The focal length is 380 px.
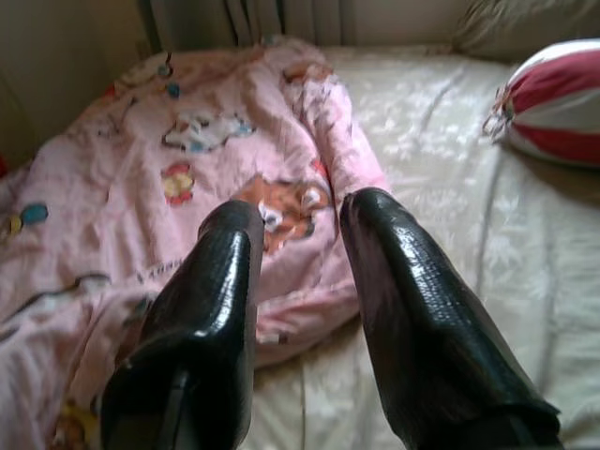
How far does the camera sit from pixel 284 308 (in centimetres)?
44.1

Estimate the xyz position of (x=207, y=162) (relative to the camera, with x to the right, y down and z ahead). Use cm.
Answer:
(-17.5, -11.8, 74.4)

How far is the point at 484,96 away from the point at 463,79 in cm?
11.8

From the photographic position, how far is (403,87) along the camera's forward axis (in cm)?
100.3

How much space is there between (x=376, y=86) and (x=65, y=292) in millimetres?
872

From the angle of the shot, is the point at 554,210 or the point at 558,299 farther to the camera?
the point at 554,210

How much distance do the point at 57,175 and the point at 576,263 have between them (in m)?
0.867

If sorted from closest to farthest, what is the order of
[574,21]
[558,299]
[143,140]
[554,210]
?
[558,299], [554,210], [143,140], [574,21]

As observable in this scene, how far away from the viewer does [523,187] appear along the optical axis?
0.660 meters

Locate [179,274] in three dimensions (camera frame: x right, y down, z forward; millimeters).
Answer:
(-20, 9, 66)

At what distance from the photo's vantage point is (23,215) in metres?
0.609

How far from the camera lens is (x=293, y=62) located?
102.3cm

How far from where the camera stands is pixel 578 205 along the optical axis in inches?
24.33

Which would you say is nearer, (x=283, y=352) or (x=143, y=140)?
(x=283, y=352)

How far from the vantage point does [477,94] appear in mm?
938

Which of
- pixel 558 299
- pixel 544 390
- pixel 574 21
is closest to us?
pixel 544 390

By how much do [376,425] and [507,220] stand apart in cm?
39.6

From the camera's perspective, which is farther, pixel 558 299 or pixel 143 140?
pixel 143 140

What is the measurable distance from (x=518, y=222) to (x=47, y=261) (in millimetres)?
723

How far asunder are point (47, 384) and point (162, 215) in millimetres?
302

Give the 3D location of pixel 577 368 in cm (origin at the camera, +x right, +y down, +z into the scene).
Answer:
(31.0, 16.1, 41.0)

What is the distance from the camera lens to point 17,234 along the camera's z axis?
0.583m

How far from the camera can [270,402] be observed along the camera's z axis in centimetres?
40.0
